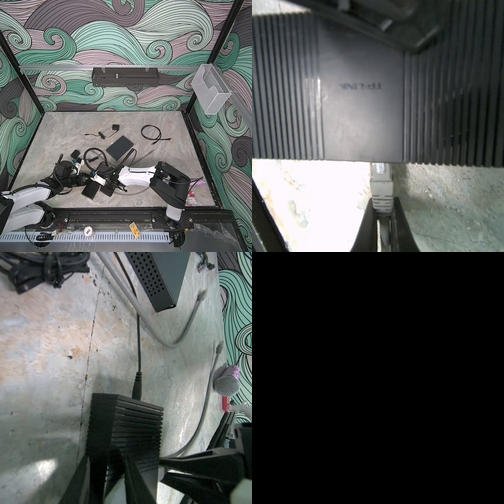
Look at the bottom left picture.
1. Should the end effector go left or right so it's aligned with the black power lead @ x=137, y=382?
right
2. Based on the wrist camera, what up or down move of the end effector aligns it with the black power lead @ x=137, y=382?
0.031 m up
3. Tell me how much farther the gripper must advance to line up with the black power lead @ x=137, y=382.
0.049 m
